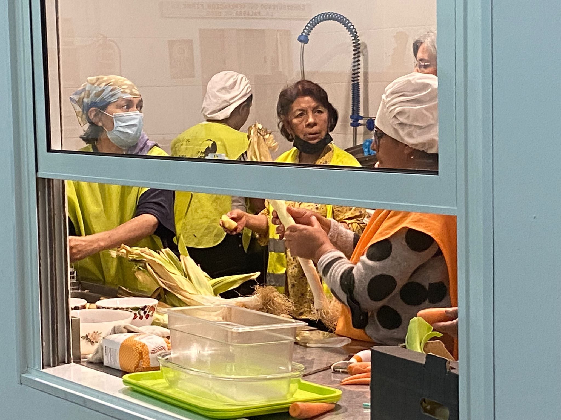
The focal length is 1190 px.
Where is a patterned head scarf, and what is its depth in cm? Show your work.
Pixel: (101, 94)
Endpoints: (72, 106), (132, 82)
Apparent size = sqrt((132 - 72)^2 + (106 - 82)^2) = 65 px
True size: about 23.3 cm
Distance from the camera = focal length * true size / apparent size = 1190 * 23.3 / 65 = 426.6 cm
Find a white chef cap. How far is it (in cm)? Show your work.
Pixel: (411, 111)
Endpoints: (407, 74), (415, 148)
Apparent size = sqrt((415 - 407)^2 + (148 - 74)^2) = 74 px
True size: about 21.7 cm
Distance from the camera = focal length * true size / apparent size = 1190 * 21.7 / 74 = 349.0 cm
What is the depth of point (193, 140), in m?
4.02
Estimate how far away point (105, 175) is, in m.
4.25
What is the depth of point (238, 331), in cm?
413.6
